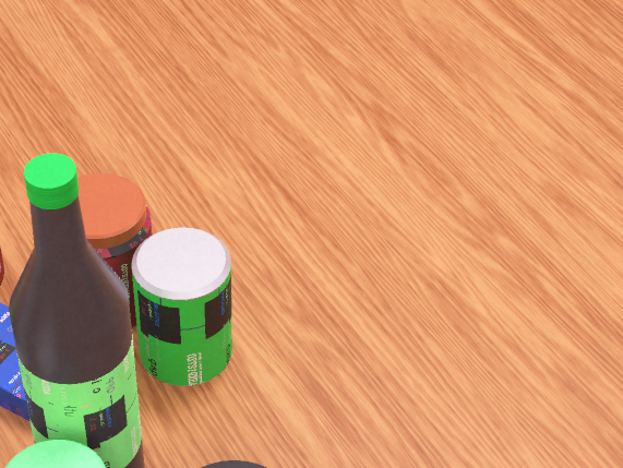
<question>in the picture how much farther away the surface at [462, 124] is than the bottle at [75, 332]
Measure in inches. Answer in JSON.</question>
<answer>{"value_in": 17.8}</answer>
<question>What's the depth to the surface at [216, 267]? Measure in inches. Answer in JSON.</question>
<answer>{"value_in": 38.1}</answer>
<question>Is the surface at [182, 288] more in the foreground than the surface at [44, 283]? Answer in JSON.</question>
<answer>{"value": false}</answer>
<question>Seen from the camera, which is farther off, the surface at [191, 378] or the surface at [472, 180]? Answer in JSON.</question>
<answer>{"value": "surface at [472, 180]"}</answer>
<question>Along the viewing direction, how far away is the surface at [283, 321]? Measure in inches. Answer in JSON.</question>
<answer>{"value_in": 42.4}</answer>
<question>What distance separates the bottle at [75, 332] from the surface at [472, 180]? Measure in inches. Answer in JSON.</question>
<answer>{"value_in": 20.0}</answer>
